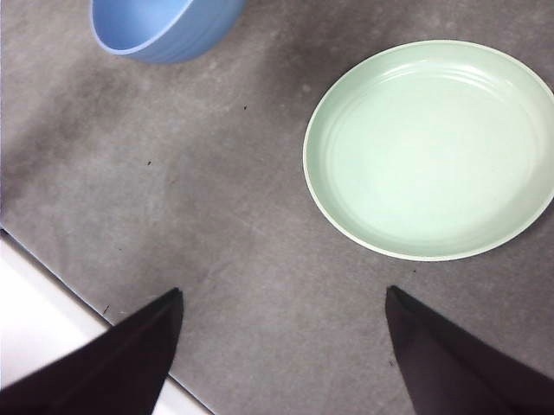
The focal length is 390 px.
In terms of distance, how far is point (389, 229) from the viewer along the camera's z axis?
0.321m

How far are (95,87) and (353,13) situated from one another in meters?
0.331

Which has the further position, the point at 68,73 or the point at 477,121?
the point at 68,73

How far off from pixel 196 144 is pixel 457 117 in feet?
0.844

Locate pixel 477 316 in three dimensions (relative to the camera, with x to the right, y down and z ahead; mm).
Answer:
(140, 80, 284)

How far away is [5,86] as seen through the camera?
22.24 inches

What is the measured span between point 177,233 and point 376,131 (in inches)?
8.44

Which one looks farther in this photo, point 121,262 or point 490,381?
point 121,262

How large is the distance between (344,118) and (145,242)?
0.756ft

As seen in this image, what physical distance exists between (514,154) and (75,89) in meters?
0.511

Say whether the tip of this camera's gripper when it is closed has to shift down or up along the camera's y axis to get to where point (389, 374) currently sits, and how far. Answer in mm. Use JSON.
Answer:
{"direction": "down", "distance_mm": 94}

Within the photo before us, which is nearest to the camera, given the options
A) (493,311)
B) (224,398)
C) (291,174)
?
(493,311)

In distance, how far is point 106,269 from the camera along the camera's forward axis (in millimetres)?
395

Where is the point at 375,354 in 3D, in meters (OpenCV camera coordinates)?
(0.069, 0.112, 0.295)

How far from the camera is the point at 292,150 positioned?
0.382m

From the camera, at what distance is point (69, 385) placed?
72mm

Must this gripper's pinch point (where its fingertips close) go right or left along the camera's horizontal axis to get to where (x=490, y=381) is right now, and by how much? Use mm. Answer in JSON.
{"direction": "right", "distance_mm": 37}

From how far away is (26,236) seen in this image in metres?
0.445

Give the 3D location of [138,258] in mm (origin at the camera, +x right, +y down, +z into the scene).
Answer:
(-144, 52, 389)

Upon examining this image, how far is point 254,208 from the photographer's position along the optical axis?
1.217ft

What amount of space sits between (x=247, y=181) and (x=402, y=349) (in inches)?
11.52

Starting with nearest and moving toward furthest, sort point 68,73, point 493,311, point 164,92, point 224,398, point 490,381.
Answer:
point 490,381 < point 493,311 < point 224,398 < point 164,92 < point 68,73

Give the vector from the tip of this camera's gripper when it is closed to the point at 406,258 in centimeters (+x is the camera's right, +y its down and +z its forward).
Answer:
(9.1, 1.0, 17.1)

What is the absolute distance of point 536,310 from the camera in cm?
27.5

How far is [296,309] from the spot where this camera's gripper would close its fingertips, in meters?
0.209

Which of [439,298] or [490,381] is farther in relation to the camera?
[439,298]

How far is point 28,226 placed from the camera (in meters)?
0.449
